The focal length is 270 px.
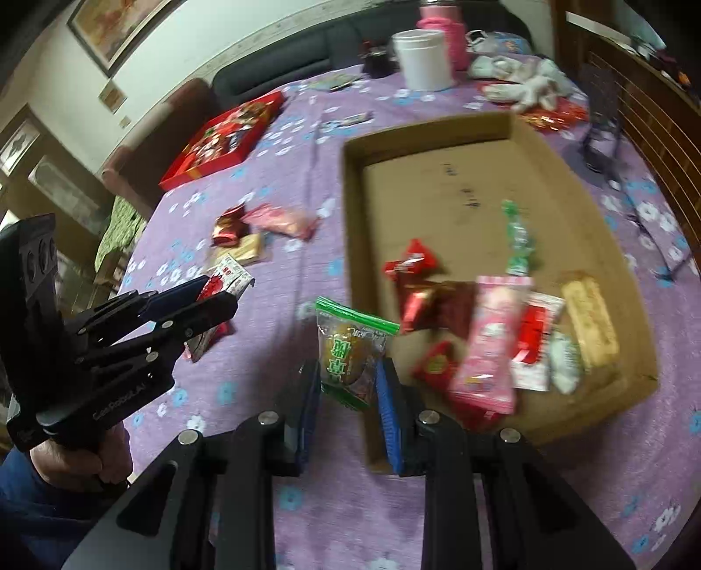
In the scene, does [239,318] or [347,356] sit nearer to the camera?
[347,356]

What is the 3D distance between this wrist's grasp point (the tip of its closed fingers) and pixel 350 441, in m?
0.077

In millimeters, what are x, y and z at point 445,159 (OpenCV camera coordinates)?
(106, -147, 253)

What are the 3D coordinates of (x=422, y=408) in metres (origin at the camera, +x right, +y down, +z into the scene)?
(0.025, 0.039, 0.083)

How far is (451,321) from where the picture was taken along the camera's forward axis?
162 mm

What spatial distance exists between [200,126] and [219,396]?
1.793 meters

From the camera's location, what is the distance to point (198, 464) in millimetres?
57

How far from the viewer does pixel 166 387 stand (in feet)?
0.324

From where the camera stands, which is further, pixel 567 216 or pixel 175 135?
pixel 175 135

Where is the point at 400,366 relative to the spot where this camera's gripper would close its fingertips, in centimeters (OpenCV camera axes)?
(3.5, 1.4, 5.3)

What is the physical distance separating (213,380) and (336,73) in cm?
67.3

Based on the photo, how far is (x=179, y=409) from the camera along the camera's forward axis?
0.757 ft

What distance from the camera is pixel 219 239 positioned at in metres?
0.298

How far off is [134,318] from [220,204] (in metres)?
0.281

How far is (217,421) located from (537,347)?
10.44 inches

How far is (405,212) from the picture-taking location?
23.9 centimetres

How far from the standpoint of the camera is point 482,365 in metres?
0.136

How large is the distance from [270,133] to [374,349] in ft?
1.615

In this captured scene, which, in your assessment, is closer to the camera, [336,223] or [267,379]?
[267,379]

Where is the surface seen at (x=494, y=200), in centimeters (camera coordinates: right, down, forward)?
(13.5, -8.7, 21.1)

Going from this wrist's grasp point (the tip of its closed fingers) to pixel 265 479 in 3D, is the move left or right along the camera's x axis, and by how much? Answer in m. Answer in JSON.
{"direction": "left", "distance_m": 0.022}

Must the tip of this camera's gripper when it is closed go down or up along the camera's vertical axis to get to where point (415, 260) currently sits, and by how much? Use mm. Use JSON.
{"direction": "up", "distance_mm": 62}

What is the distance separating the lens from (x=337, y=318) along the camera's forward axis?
4.64 inches

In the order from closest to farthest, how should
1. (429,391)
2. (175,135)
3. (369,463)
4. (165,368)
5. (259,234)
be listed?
(165,368) → (369,463) → (429,391) → (259,234) → (175,135)

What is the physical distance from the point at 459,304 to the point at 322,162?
25.8cm

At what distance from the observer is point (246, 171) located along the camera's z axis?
0.389 m

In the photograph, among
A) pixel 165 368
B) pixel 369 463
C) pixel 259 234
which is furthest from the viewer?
pixel 259 234
